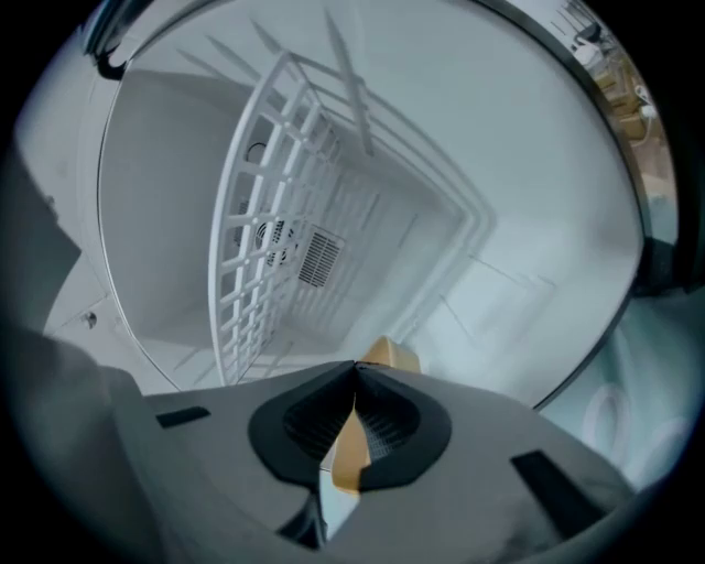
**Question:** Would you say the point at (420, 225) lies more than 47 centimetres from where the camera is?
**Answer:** no

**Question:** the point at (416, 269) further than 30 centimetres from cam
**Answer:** no

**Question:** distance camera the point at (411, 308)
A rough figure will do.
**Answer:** Close to 25 centimetres.

